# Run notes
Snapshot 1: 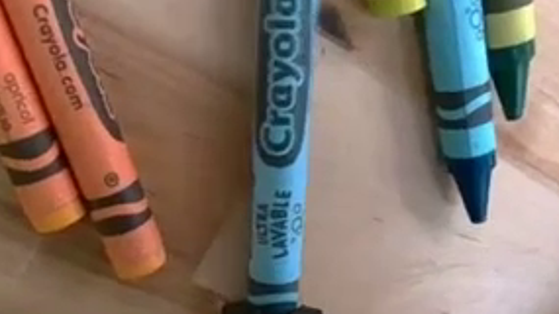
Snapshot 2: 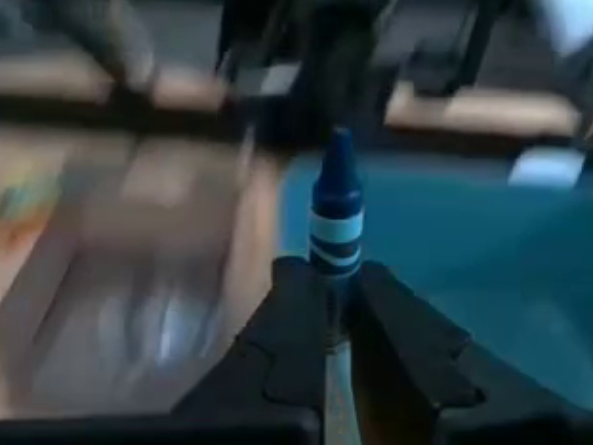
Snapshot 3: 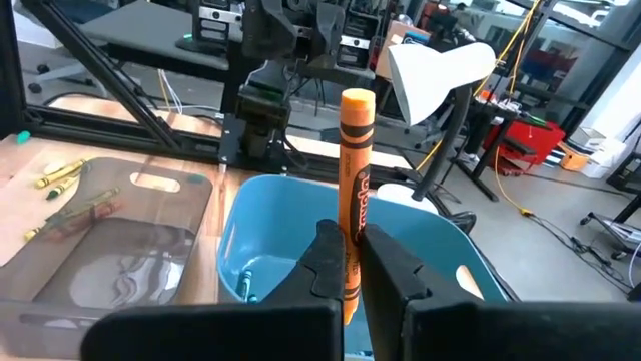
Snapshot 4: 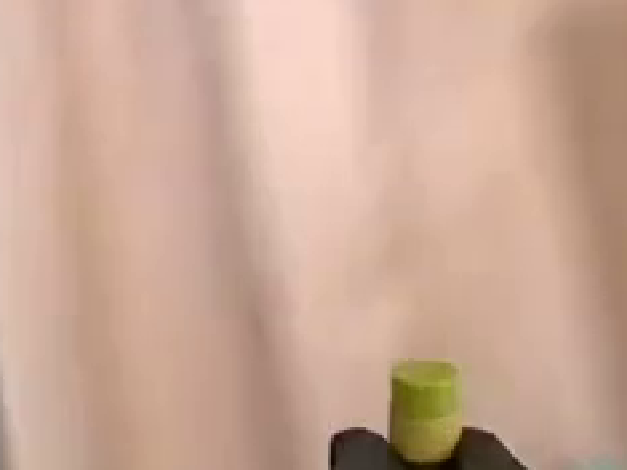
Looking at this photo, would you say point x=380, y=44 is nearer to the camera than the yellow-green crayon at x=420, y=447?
no

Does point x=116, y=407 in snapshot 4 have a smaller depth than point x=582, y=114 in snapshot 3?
yes

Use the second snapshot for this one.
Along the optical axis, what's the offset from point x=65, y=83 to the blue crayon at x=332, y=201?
about -61.3 cm

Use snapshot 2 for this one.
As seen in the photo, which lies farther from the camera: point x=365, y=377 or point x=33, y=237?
point x=33, y=237

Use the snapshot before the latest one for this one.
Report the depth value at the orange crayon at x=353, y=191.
about 9.6 cm

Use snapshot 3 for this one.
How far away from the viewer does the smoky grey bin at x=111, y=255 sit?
about 35.7 cm

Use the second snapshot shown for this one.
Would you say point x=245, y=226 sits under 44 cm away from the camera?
no

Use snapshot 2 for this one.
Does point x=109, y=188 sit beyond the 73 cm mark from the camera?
no

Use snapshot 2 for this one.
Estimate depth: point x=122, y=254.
about 51.3 cm

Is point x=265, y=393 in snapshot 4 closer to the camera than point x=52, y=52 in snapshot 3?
yes

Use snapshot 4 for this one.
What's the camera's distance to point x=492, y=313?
about 24.8 cm

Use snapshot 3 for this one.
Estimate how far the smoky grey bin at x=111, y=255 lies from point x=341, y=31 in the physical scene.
about 34.6 cm

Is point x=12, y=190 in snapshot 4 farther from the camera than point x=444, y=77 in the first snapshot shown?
yes

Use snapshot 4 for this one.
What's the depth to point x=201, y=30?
about 27.2 cm

